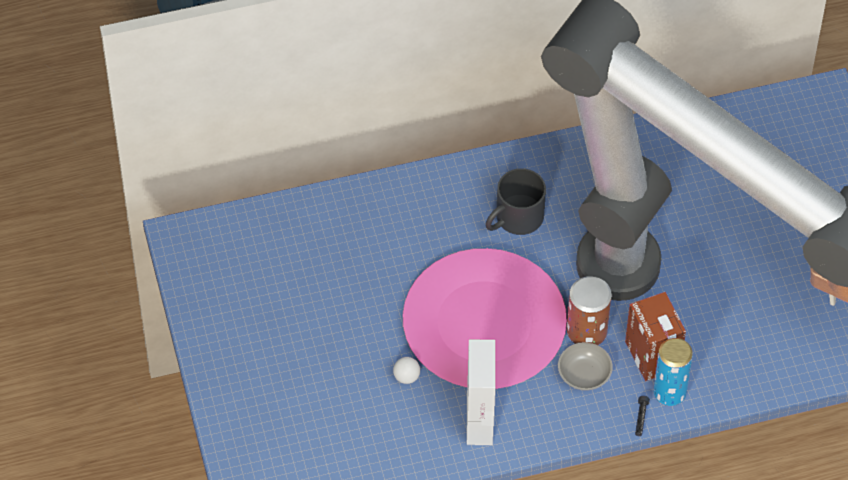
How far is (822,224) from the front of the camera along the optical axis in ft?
15.07

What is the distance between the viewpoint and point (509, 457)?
4910 millimetres

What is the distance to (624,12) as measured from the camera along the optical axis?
4.63 metres

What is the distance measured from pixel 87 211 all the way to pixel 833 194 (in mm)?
1929

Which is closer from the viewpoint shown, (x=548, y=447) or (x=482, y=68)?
(x=548, y=447)

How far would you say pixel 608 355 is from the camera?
16.346ft

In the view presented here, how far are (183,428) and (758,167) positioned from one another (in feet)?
5.26

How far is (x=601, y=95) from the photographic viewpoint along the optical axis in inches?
184.31

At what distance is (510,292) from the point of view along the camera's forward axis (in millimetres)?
5068

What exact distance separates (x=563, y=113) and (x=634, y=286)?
530 millimetres

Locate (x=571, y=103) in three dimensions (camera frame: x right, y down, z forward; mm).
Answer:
(259, -240, 5446)

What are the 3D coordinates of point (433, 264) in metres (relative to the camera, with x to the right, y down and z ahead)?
(0.016, 0.040, 5.083)

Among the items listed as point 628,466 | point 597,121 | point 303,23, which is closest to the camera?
point 597,121

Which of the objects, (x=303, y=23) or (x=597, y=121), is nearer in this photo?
(x=597, y=121)

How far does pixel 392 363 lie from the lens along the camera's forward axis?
500.1cm

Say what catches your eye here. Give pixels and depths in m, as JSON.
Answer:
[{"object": "box", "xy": [480, 392], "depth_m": 4.778}, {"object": "bolt", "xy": [641, 414], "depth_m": 4.936}]

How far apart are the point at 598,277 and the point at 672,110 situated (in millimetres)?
516

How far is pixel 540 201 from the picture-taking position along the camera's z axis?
16.642 feet
